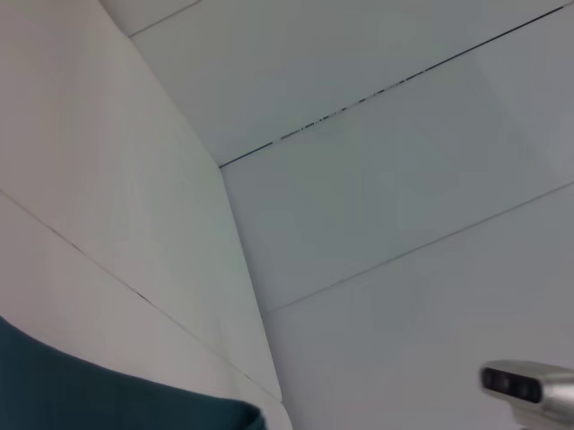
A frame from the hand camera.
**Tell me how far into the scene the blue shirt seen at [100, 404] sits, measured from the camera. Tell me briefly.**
It's about 15.6 inches away.

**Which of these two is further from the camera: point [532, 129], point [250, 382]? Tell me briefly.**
That's point [532, 129].

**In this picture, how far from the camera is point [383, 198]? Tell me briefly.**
Somewhere near 44.1 inches.

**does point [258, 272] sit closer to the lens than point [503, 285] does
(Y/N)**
N.

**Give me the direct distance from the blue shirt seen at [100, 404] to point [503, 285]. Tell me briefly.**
29.9 inches

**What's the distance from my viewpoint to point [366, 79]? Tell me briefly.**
Somewhere near 47.2 inches.

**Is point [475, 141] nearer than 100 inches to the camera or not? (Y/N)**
Y.

